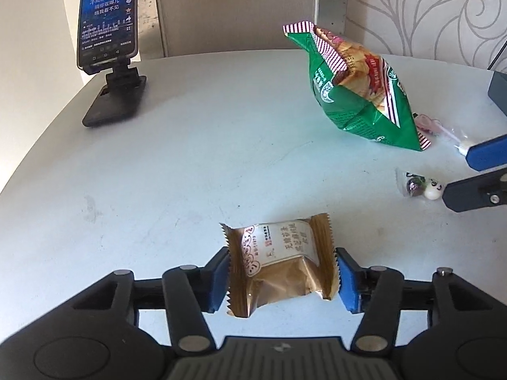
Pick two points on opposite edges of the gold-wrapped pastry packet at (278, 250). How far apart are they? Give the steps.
Actual size ≈ 3.8 cm
Edge pixels: (276, 222), (284, 299)
Apparent size = √((284 − 276)² + (299 − 222)²) = 77 px
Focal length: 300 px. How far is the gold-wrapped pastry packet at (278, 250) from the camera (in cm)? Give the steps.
Depth = focal length × actual size / apparent size = 300 × 3.8 / 77 = 14.8 cm
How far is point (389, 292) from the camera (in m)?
0.086
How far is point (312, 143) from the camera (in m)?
0.254
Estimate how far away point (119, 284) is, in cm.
8.2
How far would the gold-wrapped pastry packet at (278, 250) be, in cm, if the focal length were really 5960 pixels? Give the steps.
Depth = focal length × actual size / apparent size = 5960 × 3.8 / 77 = 294.1 cm
